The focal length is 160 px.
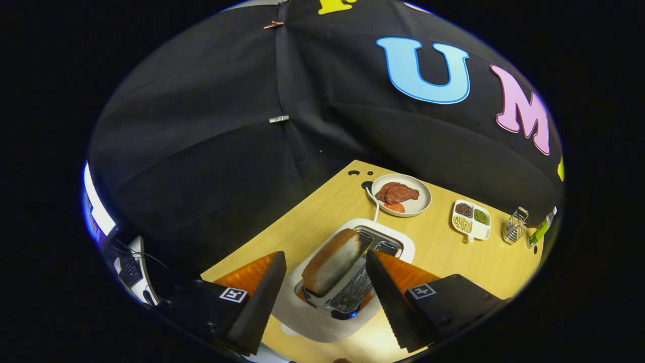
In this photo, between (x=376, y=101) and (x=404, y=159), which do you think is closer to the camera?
(x=376, y=101)

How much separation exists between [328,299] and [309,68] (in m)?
0.918

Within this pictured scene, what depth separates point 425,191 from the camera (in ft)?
1.686

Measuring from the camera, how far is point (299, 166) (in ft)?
3.136

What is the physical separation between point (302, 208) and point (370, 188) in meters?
0.256

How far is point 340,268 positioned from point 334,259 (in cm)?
2.3

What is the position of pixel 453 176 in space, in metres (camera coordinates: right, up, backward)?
(0.502, 0.055, -0.517)

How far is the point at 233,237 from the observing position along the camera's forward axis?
0.733m

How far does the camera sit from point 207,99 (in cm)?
41.5

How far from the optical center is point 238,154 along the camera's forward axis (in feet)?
2.104

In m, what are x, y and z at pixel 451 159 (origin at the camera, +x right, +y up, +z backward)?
(0.468, 0.127, -0.489)

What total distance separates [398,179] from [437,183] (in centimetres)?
19.2

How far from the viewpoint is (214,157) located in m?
0.557

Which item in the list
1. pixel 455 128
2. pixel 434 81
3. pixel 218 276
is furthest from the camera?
pixel 455 128

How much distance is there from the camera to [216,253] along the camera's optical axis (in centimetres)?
66.0

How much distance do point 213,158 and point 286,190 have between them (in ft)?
1.603

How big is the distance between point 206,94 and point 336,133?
2.112ft

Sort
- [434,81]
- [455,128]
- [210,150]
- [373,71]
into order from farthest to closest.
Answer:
[210,150] → [373,71] → [455,128] → [434,81]

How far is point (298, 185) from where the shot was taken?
1.020 meters

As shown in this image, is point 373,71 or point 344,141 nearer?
point 373,71

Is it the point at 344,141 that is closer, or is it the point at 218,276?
the point at 218,276

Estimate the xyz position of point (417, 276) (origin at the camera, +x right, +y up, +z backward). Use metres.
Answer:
(0.060, -0.067, -0.083)

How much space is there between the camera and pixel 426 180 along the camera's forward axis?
61.6cm
